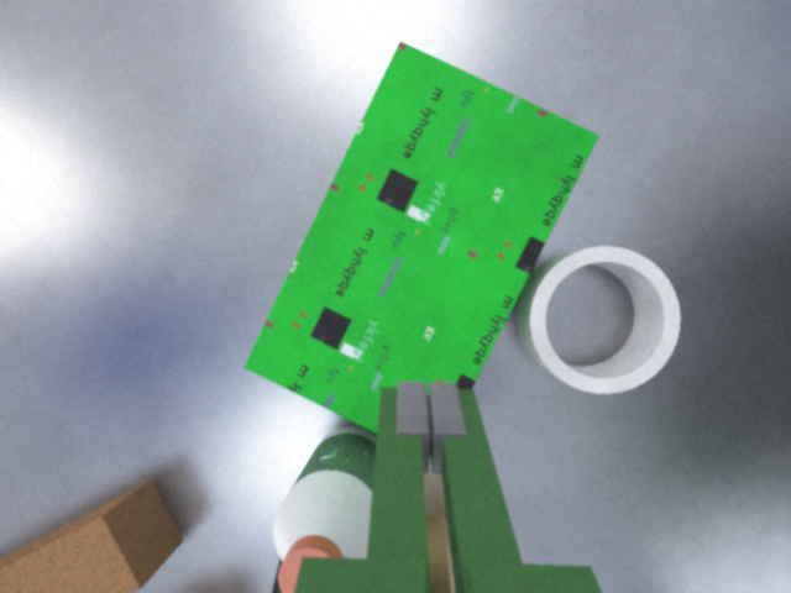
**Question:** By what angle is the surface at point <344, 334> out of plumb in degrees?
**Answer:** 90°

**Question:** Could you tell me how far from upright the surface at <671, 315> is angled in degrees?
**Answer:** 89°

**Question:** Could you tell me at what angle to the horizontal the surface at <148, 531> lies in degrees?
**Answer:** 90°

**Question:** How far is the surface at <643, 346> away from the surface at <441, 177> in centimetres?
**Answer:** 17.9 cm

